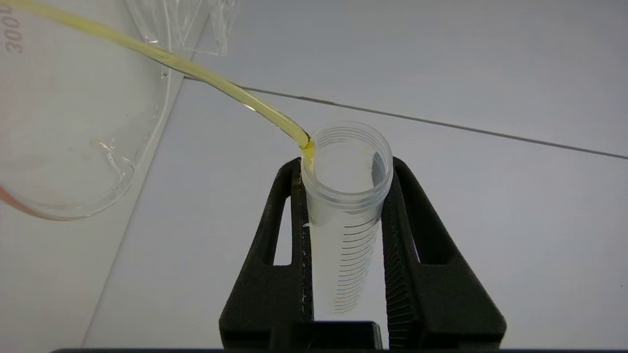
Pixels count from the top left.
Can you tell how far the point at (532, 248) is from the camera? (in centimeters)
37.1 centimeters.
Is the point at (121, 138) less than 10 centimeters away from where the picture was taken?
Nope.
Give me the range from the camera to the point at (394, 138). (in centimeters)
41.2 centimeters.
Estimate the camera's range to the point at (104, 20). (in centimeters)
23.7 centimeters.
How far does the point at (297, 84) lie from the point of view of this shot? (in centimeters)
42.6 centimeters.
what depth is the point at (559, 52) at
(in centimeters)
49.1 centimeters.
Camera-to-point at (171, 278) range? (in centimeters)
31.3 centimeters.
